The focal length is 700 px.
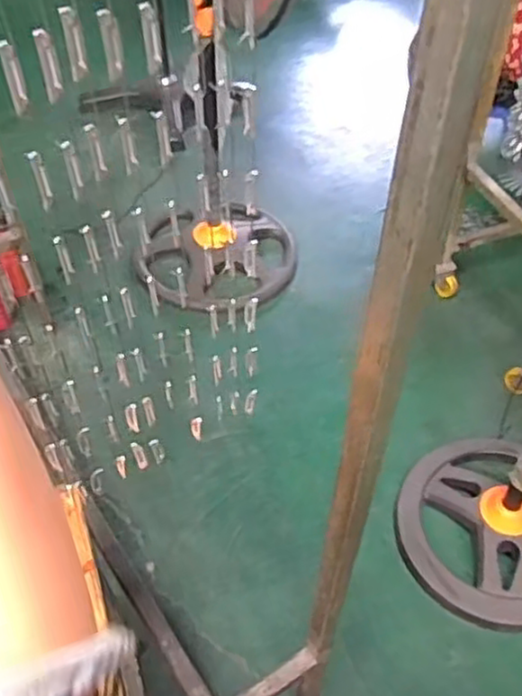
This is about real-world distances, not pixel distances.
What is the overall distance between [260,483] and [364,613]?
39.0cm

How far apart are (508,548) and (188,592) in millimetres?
721

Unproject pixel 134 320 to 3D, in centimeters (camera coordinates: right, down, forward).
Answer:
(-9.2, -2.0, 52.4)

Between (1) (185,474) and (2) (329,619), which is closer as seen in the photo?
(2) (329,619)

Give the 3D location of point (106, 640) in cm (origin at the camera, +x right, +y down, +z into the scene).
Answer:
(-7.1, 13.4, 31.5)

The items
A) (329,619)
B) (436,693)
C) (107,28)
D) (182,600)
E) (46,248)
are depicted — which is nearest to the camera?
(107,28)

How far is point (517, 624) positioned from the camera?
4.666 feet

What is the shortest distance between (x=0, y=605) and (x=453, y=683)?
4.474 feet

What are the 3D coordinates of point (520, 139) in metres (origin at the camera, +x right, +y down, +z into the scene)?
(0.726, -0.579, 1.969)

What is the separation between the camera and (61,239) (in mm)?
447

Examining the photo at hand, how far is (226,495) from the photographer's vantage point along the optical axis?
165.2 centimetres

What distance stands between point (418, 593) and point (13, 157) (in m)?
1.37

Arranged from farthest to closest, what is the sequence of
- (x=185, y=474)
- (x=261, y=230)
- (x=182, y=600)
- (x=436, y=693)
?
(x=261, y=230) → (x=185, y=474) → (x=182, y=600) → (x=436, y=693)

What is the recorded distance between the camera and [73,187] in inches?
16.91

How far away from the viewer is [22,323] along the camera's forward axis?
46.5 cm

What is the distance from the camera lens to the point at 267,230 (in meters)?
2.30

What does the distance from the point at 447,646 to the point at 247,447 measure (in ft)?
2.12

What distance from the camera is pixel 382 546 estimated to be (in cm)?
155.5

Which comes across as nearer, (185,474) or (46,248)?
(46,248)

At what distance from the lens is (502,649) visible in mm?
1406

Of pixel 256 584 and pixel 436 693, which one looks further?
pixel 256 584

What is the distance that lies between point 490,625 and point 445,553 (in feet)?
0.60

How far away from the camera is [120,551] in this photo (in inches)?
45.66
